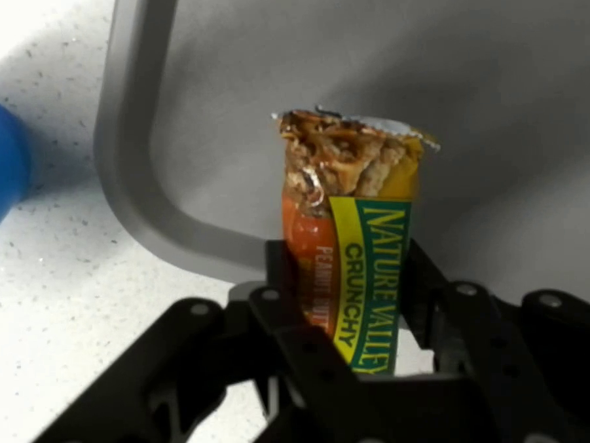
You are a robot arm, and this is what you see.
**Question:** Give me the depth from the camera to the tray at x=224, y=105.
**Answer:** 0.206 meters

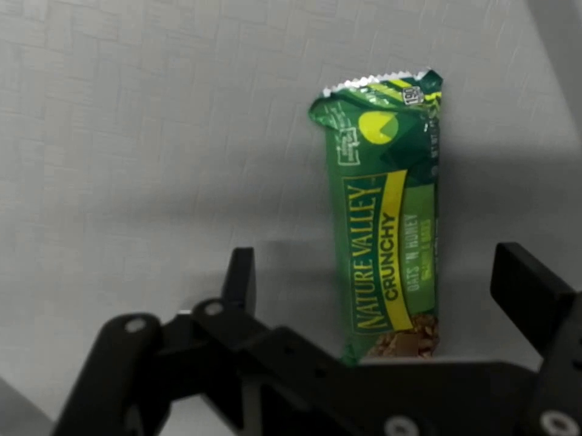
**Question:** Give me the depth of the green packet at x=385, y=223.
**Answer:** 0.165 meters

